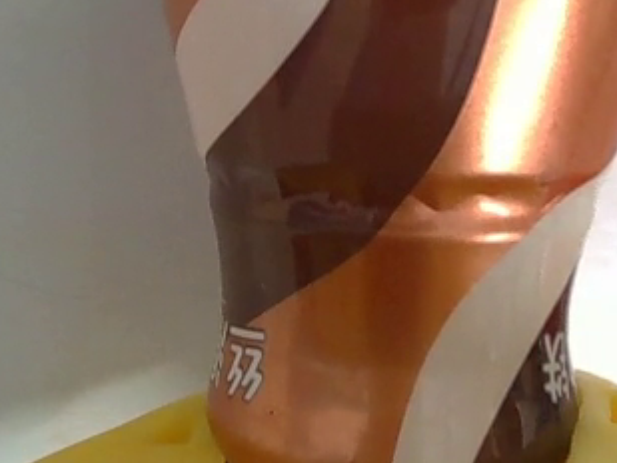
- Work out how far the surface at <58, 262> is from the camera's viewpoint. (in centimetres) Digits only.
= 10.3
- Work out how far the surface at <142, 358> is from the camera's viewpoint. (in centimetres) Digits only.
= 10.8
- Work out how far the surface at <474, 130> is from the camera's viewpoint. (in centimetres) Digits only.
= 5.8
